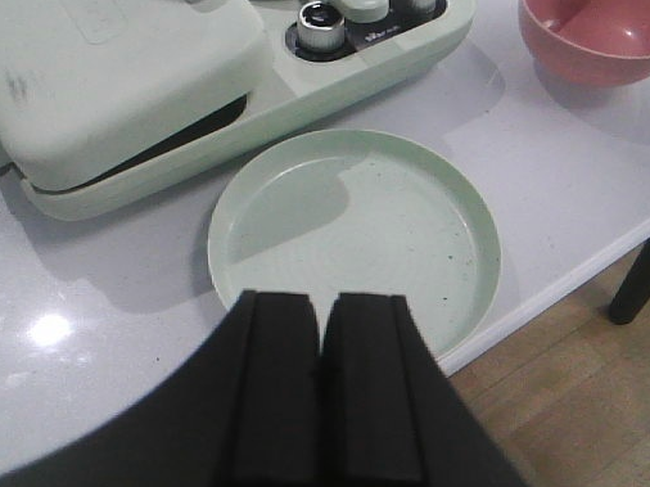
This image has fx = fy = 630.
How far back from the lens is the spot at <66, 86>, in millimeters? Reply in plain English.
The estimated depth of the spot at <66, 86> from the camera is 352 mm.
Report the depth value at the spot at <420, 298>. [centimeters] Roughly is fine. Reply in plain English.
The spot at <420, 298> lies at roughly 40 cm from the camera.
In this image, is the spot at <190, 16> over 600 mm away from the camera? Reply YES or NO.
NO.
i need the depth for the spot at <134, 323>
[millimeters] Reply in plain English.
From the lens, the spot at <134, 323> is about 388 mm away.
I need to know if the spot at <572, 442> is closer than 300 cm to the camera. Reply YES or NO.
YES.
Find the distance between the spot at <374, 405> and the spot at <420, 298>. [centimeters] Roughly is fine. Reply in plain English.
The 3D distance between the spot at <374, 405> and the spot at <420, 298> comes to 32 cm.
